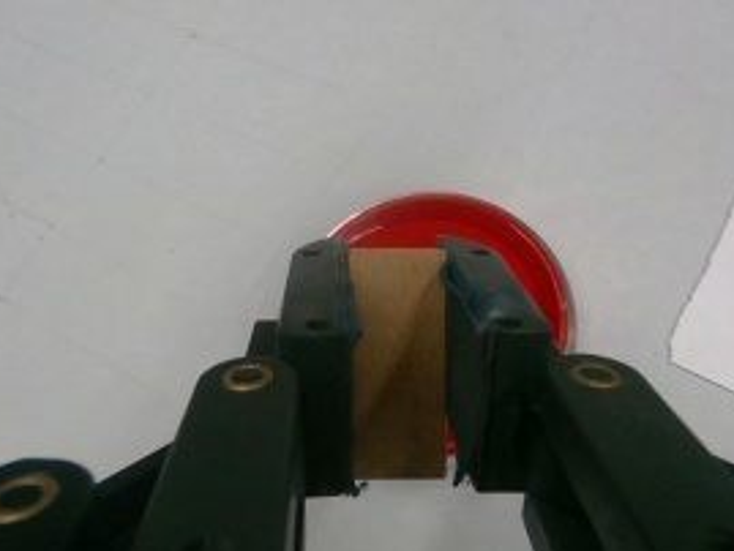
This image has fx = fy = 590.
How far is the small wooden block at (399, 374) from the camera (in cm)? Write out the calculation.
Physical span ≈ 3.9 cm
Opposite edges: (398, 248), (401, 477)
Span in the image = sqrt((401 - 398)^2 + (477 - 248)^2) = 229 px
Depth = focal length * physical span / span in the image = 590 * 3.9 / 229 = 10.0 cm
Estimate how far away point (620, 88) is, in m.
0.191
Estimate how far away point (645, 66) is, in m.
0.192
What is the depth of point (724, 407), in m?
0.158
